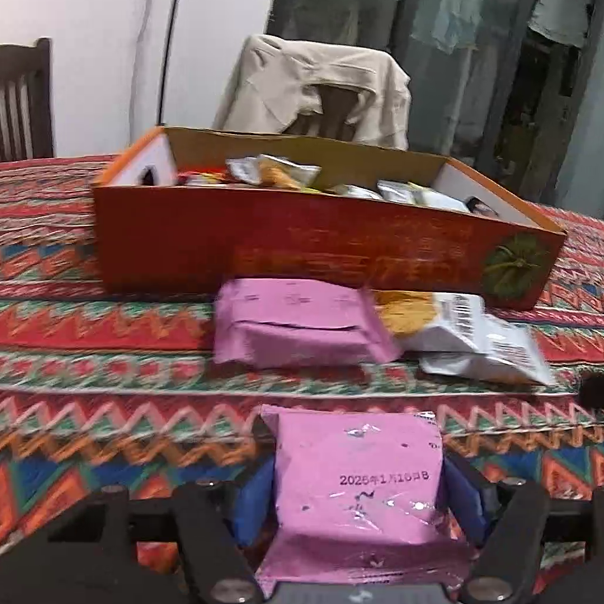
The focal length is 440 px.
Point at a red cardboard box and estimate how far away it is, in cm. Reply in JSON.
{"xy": [162, 237], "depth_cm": 22.8}
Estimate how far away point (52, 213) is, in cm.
32.1
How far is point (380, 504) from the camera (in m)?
0.125
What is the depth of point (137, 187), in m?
0.205
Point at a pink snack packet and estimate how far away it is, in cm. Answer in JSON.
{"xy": [270, 322], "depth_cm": 21.0}
